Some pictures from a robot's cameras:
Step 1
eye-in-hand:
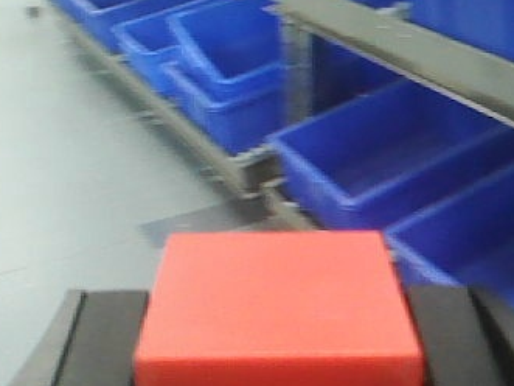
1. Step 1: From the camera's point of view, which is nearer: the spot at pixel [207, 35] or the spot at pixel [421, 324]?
The spot at pixel [421, 324] is in front.
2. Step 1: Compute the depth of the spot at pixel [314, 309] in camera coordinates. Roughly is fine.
I'd estimate 10 centimetres.
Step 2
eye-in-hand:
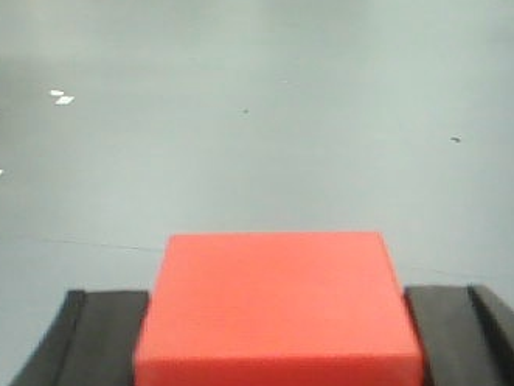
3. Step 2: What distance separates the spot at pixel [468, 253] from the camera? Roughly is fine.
The camera is 187 centimetres from the spot at pixel [468, 253].
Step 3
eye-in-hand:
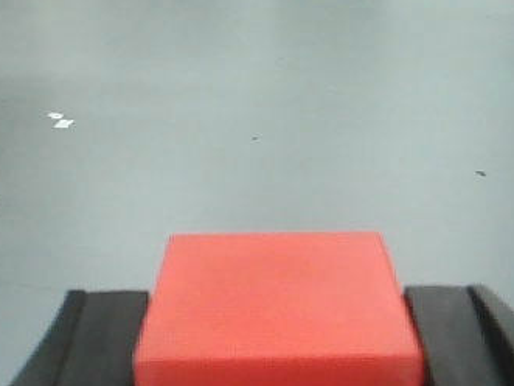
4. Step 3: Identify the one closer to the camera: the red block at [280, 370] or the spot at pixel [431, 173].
The closer one is the red block at [280, 370].
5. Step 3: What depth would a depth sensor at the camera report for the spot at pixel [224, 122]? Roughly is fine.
Close to 259 centimetres.
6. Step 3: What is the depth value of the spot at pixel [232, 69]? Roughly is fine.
The depth is 303 centimetres.
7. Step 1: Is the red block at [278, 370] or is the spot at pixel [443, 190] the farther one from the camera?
The spot at pixel [443, 190], I'd say.
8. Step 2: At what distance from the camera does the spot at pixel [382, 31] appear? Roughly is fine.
Roughly 332 centimetres.
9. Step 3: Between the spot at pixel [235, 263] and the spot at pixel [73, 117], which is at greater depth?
I think the spot at pixel [73, 117].
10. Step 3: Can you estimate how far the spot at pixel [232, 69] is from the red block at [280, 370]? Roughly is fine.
Straight line: 298 centimetres.
